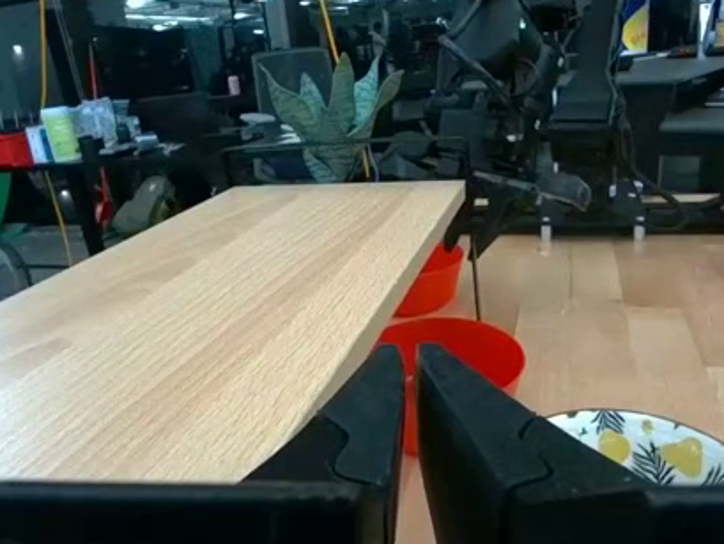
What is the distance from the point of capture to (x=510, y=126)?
50.0cm

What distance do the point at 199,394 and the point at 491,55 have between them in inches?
15.34

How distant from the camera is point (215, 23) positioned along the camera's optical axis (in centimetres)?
345.5

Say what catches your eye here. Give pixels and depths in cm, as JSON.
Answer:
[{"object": "speckled bowl", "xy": [655, 447], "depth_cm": 29.5}]

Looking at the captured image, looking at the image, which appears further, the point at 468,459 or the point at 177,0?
the point at 177,0

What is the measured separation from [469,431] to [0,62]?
487.5 centimetres

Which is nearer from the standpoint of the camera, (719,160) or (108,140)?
(719,160)

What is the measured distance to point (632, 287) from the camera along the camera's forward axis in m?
0.58

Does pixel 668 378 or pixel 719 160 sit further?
pixel 719 160

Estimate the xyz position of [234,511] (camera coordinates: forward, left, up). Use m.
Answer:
(0.034, 0.008, -0.014)

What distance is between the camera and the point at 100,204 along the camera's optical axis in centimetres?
315.4

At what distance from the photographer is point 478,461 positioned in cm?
6.7

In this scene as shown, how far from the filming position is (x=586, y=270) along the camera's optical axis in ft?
2.05

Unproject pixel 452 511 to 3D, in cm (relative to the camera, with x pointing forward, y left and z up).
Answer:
(7.8, -1.2, -3.3)

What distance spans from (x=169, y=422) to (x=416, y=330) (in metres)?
0.29

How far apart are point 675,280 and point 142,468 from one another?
56.9cm

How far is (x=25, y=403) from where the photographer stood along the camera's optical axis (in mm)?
203

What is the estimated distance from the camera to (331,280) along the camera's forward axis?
0.902 ft
